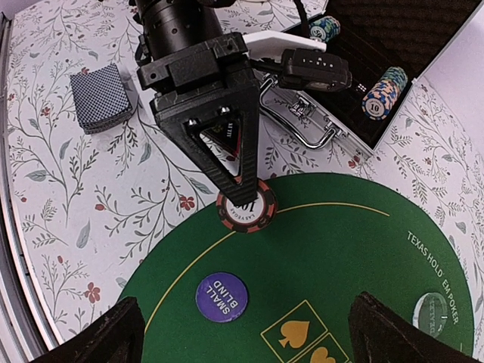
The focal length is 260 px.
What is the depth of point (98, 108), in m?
0.25
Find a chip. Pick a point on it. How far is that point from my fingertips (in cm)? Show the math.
Where the fingertips would meet: pixel (246, 311), depth ≈ 9.3 cm
Chip: pixel (247, 218), depth ≈ 17.5 cm
Ahead = object depth − fingertip depth = 17.5 − 9.3 = 8.2 cm
Right of the fingertips ≈ 0.2 cm
Down from the fingertips ≈ -2.6 cm
Distance = √(ahead² + right² + down²) = √(8.2² + 0.2² + (-2.6)²) = 8.6 cm
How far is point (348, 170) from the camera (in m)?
0.29
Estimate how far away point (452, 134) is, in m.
0.36
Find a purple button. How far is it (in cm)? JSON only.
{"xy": [222, 298], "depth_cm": 21.4}
